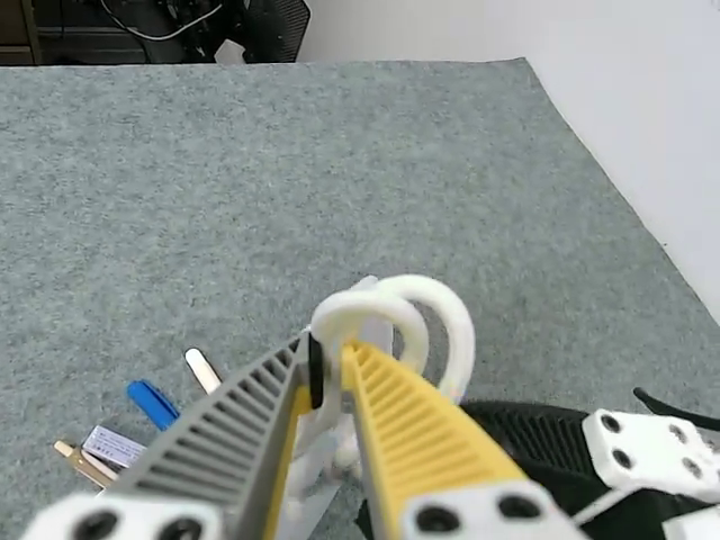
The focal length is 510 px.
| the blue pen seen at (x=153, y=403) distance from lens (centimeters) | 34.6 |
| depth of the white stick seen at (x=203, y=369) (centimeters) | 37.3 |
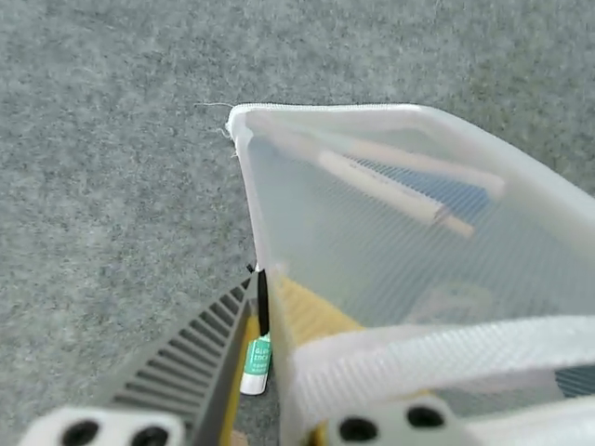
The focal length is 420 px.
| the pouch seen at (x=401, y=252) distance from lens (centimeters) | 18.5 |
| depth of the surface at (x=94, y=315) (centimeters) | 24.8 |
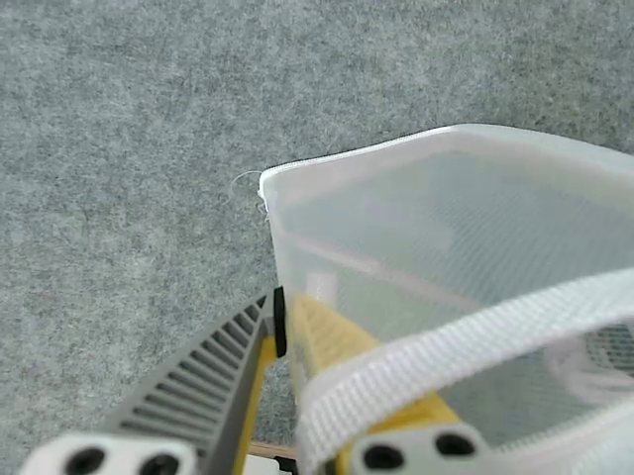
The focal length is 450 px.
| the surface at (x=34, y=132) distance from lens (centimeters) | 25.1 |
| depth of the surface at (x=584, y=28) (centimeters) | 26.8 |
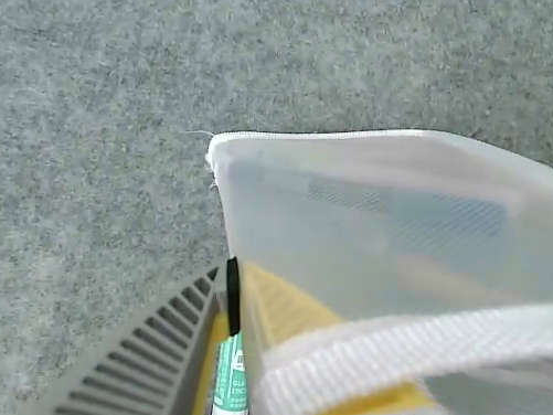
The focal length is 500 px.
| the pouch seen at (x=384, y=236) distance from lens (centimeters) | 19.0 |
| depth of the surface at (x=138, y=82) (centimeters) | 26.9 |
